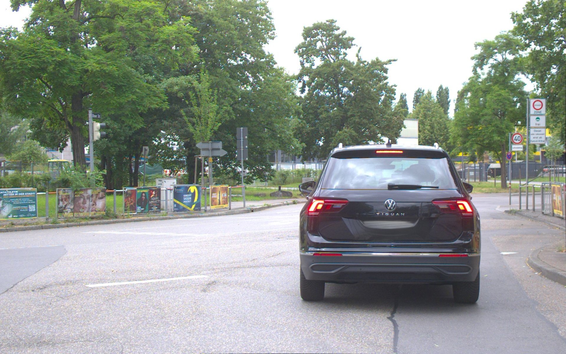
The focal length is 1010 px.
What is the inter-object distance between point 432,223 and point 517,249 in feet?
27.0

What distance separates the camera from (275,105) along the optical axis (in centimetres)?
5656

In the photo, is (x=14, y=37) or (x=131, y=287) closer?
(x=131, y=287)

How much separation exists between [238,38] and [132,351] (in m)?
47.7

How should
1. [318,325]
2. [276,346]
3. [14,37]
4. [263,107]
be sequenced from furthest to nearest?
[263,107] → [14,37] → [318,325] → [276,346]

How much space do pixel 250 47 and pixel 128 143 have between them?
8681 millimetres

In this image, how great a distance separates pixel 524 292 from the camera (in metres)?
11.1

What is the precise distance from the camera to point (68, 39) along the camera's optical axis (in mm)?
36352

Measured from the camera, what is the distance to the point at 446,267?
30.7 feet

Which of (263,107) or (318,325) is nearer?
(318,325)

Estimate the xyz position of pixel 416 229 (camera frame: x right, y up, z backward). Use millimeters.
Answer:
(1269, -524, -9462)

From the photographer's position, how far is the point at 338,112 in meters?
68.6

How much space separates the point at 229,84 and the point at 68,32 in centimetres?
1887

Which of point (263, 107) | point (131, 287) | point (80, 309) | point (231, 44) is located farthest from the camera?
point (263, 107)

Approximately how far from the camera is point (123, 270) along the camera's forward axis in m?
13.7

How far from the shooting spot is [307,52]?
71.7 m

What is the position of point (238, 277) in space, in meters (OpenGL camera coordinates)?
(-0.52, -1.28, -12.50)

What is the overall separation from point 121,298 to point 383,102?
192ft

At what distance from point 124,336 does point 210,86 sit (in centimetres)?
4272

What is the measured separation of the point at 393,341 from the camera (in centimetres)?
809

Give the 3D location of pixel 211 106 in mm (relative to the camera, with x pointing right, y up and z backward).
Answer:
(-3508, 3348, -50582)

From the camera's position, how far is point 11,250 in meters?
18.2

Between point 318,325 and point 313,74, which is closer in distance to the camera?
point 318,325
